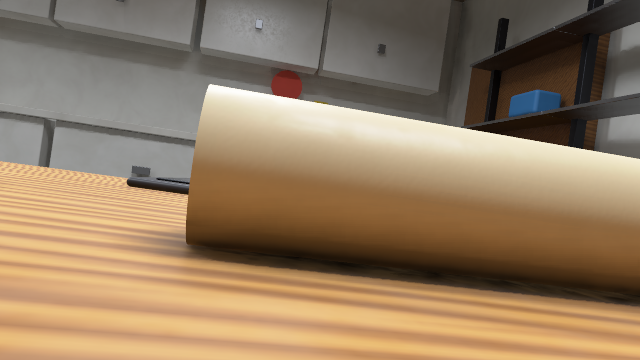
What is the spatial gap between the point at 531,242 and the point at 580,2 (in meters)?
4.262

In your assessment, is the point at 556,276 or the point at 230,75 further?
the point at 230,75

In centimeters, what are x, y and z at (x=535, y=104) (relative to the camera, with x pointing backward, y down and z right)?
(-340.2, -55.7, 158.9)

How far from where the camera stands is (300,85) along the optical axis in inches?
211.40

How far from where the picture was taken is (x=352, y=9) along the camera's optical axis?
5.212 m

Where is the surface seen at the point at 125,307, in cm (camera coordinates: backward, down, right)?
(-15.1, 4.2, -6.3)

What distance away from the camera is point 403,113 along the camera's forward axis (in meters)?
5.830

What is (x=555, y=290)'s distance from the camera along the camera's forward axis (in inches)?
12.07

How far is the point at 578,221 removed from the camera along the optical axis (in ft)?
0.921

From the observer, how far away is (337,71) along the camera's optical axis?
519.9 centimetres

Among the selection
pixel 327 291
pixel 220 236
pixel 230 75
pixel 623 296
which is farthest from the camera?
pixel 230 75

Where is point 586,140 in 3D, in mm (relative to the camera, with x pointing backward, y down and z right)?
(-3360, -288, 1941)

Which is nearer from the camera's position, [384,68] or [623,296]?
[623,296]

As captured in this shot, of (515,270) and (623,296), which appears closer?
(515,270)

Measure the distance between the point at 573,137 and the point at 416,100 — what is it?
279.5cm

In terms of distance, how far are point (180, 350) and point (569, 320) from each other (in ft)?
0.621

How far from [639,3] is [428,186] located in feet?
10.414

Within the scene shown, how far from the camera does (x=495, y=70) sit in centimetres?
438.0

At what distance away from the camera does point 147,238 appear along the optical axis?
28.2cm

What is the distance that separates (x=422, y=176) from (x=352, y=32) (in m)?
5.237

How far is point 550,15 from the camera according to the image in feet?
13.481

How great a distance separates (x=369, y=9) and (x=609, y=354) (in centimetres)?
547.2

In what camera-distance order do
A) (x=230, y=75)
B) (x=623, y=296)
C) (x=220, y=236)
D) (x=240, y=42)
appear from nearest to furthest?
(x=220, y=236) < (x=623, y=296) < (x=240, y=42) < (x=230, y=75)
